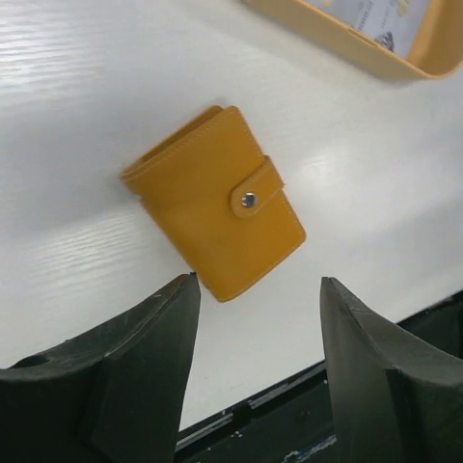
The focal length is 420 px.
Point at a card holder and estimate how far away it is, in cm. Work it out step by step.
Position in the image: (206, 182)
Edge pixels: (171, 240), (273, 166)
Apparent size = √((273 - 171)² + (240 - 166)²) = 126 px
Actual size ≈ 7.7 cm
Depth = focal length × actual size / apparent size = 420 × 7.7 / 126 = 25.7 cm
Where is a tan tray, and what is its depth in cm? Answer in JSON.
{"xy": [446, 36], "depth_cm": 30.9}
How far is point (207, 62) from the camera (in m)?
0.245
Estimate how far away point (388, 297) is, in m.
0.379
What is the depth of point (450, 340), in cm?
44.3
